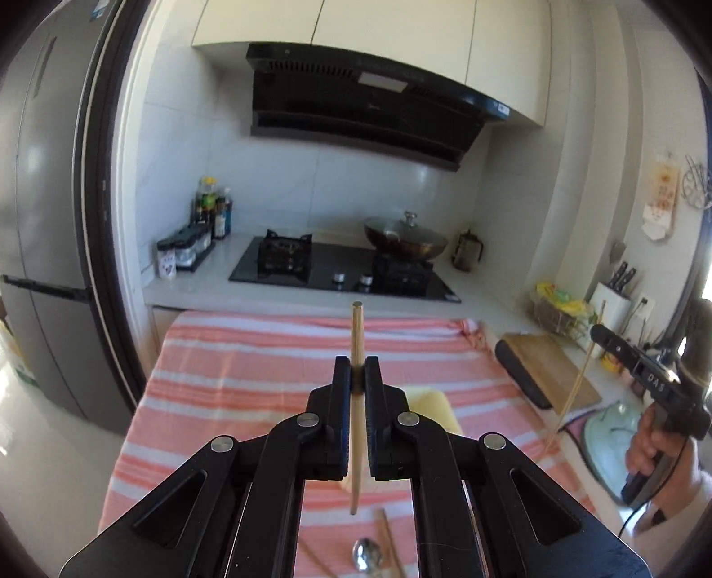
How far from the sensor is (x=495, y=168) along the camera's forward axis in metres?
1.073

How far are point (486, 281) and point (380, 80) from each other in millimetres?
904

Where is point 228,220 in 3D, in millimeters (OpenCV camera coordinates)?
(-528, -286, 1039)

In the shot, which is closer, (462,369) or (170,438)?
(170,438)

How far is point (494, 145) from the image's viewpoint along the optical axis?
106.8cm

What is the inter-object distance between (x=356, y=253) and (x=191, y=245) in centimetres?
63.8

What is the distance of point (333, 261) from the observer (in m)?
0.997

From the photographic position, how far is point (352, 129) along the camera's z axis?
929 millimetres

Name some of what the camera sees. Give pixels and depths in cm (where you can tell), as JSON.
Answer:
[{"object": "spoon", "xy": [367, 553]}, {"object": "cream utensil box", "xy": [429, 404], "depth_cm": 40.5}, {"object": "wooden chopstick", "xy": [356, 328], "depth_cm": 13.4}, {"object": "striped tabletop", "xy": [230, 369], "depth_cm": 51.3}, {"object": "stove", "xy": [343, 265]}]

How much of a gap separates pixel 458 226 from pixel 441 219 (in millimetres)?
104

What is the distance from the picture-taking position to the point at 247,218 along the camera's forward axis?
3.654ft

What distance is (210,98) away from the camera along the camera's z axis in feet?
2.530

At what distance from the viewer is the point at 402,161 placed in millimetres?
1111

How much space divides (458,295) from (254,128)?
984 millimetres

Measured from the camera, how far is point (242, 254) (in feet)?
2.991

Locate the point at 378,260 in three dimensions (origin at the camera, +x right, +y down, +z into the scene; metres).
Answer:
(0.084, -0.109, 1.044)

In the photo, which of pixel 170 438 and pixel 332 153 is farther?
pixel 332 153

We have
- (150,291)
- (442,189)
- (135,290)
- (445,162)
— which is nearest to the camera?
(135,290)
